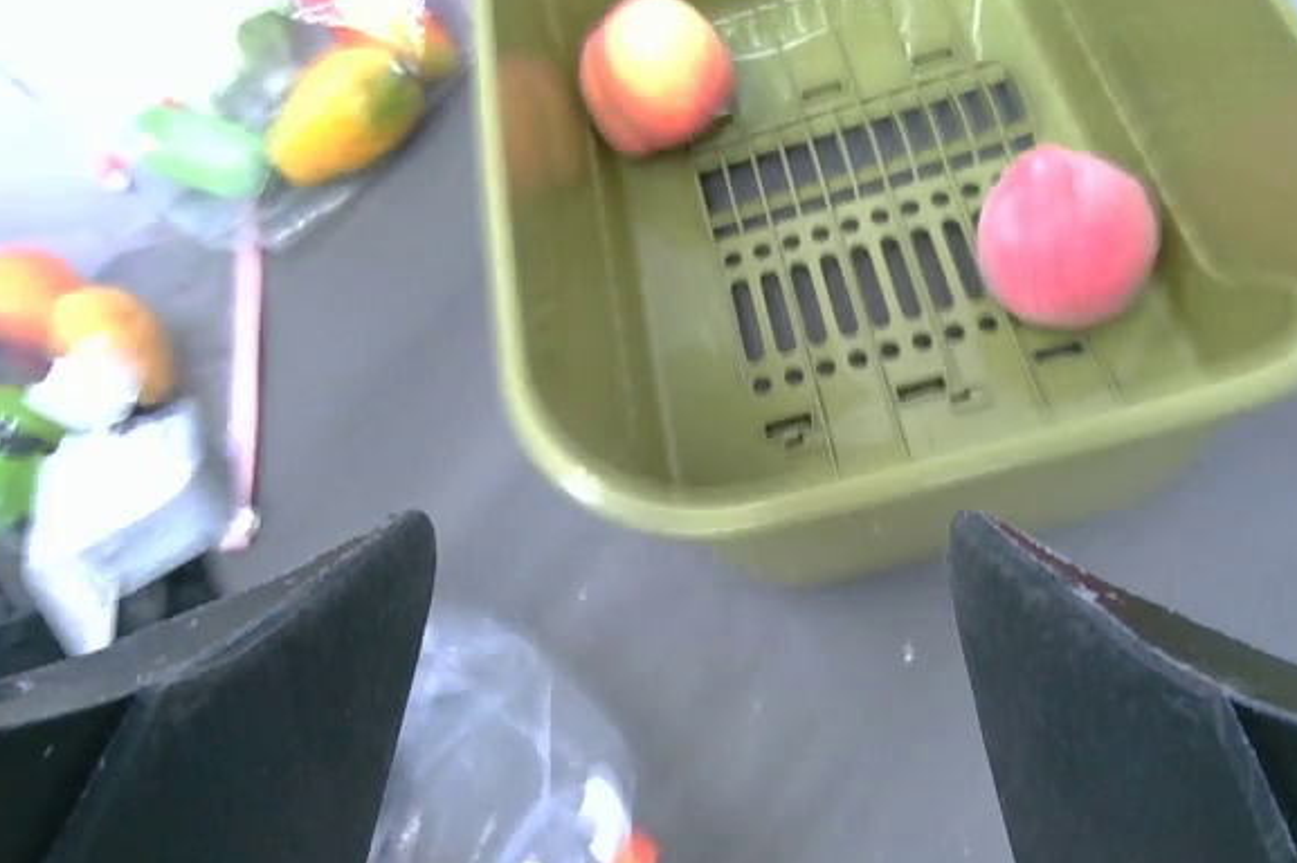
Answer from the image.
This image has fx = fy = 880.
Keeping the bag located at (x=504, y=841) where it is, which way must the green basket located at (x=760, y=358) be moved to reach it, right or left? Left.
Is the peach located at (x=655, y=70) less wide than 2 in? No.
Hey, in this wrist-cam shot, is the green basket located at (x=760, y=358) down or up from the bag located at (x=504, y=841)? Up.
